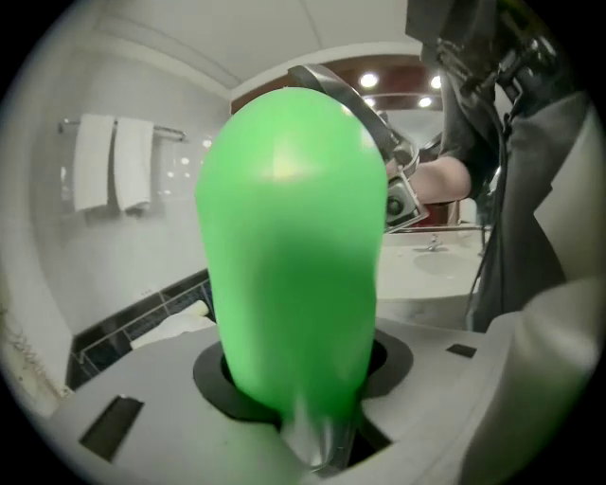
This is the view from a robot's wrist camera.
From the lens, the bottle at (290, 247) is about 1.7 inches away.
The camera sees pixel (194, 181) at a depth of 26.1 inches.
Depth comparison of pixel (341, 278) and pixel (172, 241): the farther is pixel (172, 241).
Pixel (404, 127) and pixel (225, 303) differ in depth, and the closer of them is pixel (225, 303).
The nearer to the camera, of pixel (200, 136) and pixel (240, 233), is pixel (240, 233).
